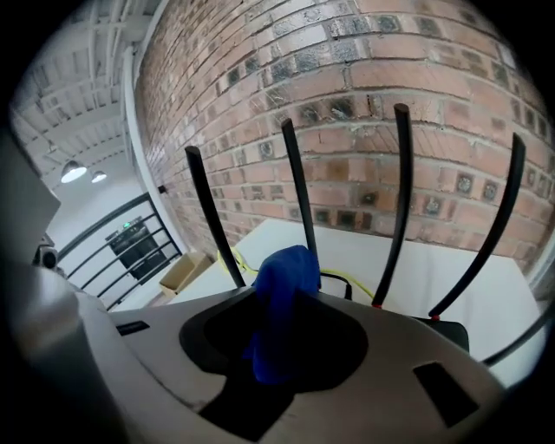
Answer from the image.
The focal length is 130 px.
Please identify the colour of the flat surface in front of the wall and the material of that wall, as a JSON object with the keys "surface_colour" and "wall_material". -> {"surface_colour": "white", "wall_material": "brick"}
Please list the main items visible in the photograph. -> Bunched cloth, antennas, cable, cardboard box, railing, ceiling lamps
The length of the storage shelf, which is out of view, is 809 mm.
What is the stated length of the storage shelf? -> 809 mm
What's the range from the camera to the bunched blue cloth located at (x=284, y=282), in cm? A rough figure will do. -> 9
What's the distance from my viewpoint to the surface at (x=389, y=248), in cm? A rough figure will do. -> 23
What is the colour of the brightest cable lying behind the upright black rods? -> Yellow
